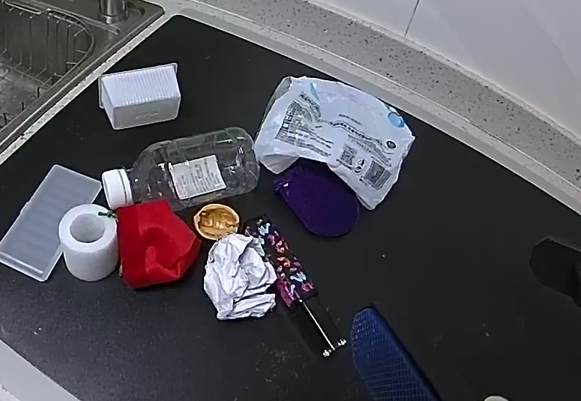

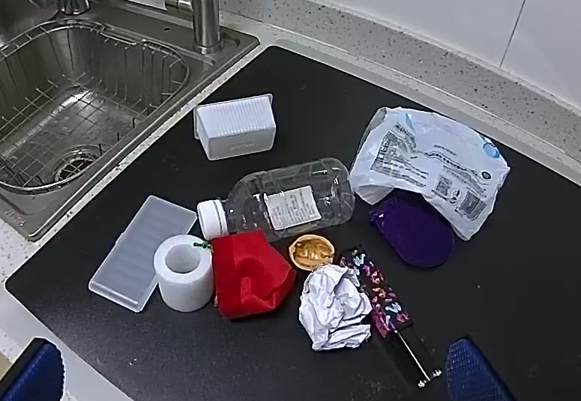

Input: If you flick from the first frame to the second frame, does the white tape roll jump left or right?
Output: right
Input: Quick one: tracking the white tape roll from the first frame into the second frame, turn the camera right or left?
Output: right
